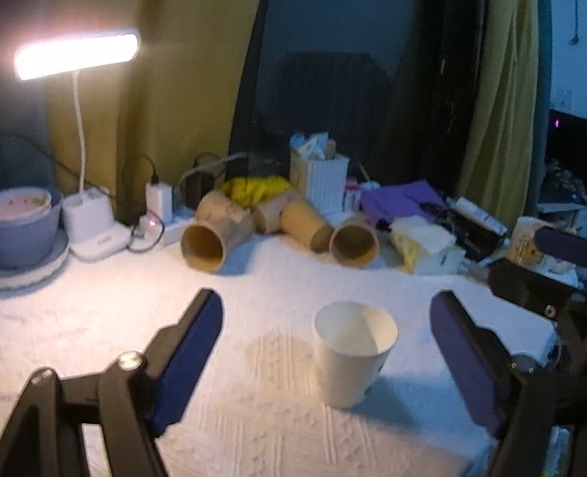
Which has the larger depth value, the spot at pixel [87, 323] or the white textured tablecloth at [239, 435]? That's the spot at pixel [87, 323].
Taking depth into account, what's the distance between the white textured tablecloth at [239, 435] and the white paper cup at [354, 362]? Estimated: 11.6 cm.
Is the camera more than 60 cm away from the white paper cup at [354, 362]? No
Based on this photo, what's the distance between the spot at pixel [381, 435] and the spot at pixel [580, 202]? Close to 165.4 cm.
